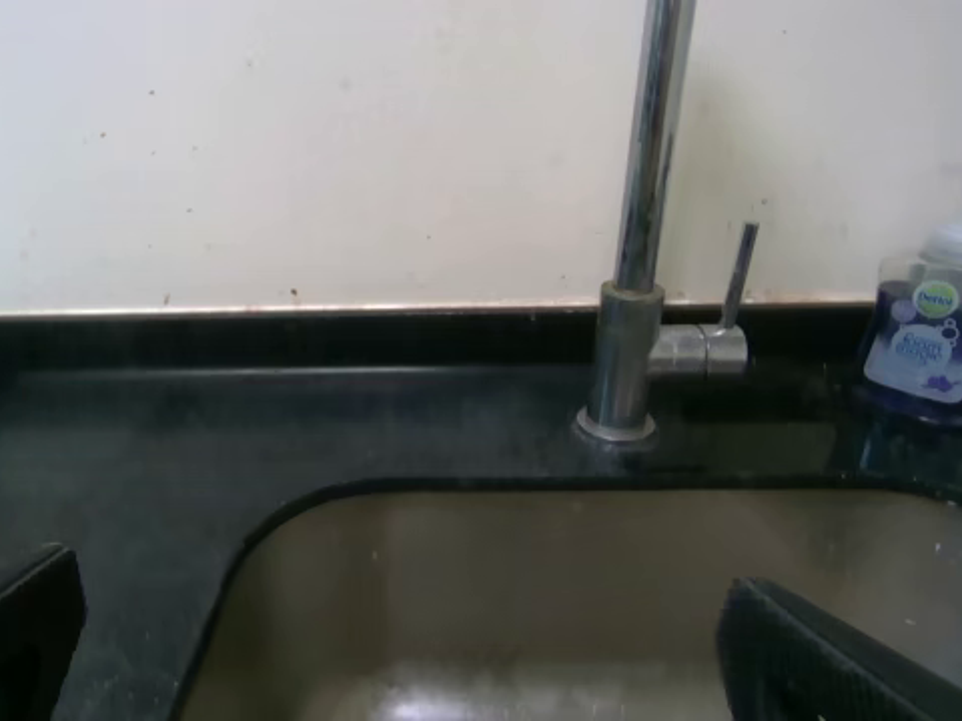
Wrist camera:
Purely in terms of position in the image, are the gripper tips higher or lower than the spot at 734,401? In the image, the gripper tips appear lower than the spot at 734,401.
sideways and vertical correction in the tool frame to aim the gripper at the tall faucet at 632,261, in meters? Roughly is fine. Move 0.13 m to the right and 0.05 m down.
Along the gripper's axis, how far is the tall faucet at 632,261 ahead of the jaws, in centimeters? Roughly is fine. Looks like 30 cm.
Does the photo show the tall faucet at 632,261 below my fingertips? No.
